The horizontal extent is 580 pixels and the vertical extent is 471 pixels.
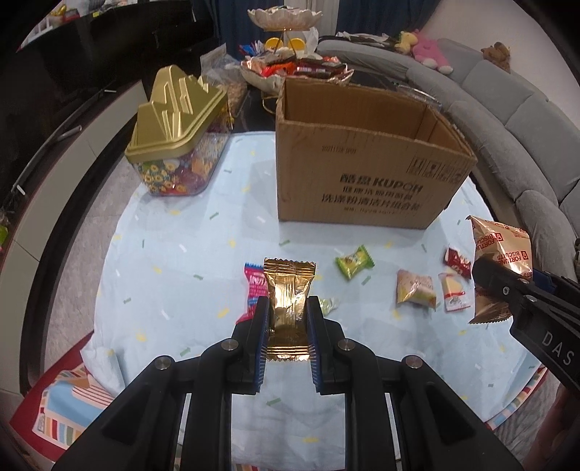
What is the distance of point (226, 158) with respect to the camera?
1.220 ft

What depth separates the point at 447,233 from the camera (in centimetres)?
29.9

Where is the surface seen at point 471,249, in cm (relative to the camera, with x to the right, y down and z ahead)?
(31.2, 0.4, 28.4)

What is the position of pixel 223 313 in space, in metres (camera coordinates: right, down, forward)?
(-0.072, 0.076, 0.237)

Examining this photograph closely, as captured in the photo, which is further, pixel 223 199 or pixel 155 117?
pixel 223 199

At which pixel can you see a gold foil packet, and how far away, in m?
(289,294), 0.120 m

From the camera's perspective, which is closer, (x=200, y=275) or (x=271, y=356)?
(x=271, y=356)

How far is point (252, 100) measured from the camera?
518 millimetres

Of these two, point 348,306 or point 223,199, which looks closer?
point 348,306

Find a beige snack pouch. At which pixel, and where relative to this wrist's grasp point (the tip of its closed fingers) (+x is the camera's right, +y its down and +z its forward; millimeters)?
[415,294], offset (148, 20, 94)

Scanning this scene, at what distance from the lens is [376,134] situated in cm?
17.1

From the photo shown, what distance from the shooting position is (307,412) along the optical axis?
0.601 feet

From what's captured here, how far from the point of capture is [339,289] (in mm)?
255

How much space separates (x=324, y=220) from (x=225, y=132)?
261mm

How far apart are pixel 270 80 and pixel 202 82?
14.9 centimetres

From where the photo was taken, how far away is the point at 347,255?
0.266 meters

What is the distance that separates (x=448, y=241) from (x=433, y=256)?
0.169 ft

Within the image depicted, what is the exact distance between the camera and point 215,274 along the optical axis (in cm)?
26.1

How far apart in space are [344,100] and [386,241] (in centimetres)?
21.4
